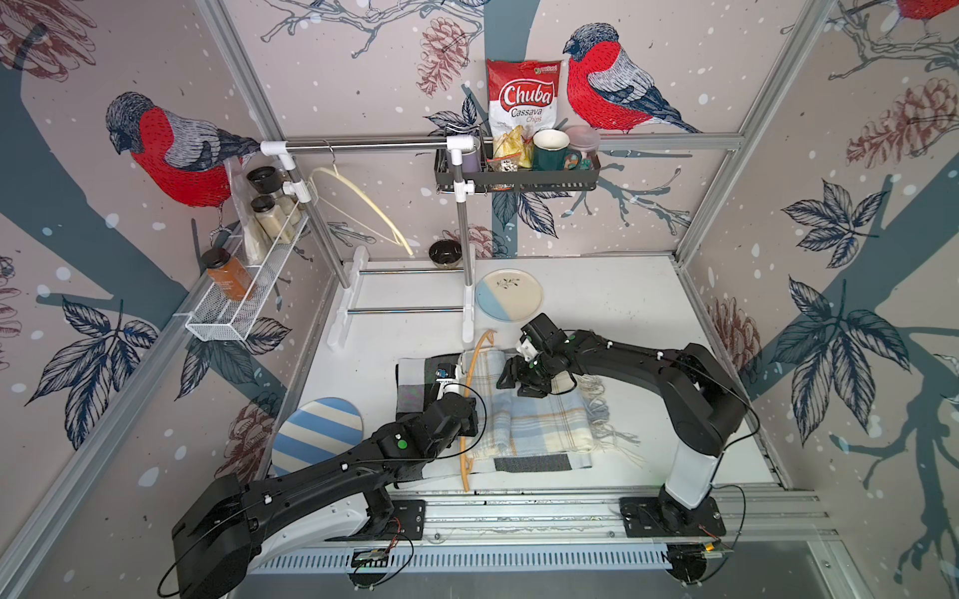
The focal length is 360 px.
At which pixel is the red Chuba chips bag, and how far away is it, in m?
(523, 96), 0.798 m
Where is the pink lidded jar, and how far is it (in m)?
(585, 140), 0.858 m
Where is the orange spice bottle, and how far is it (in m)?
(231, 275), 0.680 m
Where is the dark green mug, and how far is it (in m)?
(553, 150), 0.807 m
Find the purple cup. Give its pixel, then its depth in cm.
(472, 161), 83.3 cm
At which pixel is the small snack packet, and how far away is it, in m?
(504, 163), 0.859 m
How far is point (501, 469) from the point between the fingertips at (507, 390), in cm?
17.4
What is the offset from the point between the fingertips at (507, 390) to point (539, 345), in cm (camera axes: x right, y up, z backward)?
6.2, 12.8, 12.0
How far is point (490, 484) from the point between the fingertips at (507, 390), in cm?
20.6
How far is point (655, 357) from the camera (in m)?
0.550
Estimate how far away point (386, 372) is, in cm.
97.1
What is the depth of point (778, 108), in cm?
86.1
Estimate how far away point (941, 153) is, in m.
0.551
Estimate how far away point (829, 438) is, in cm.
74.2
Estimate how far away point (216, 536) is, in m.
0.407
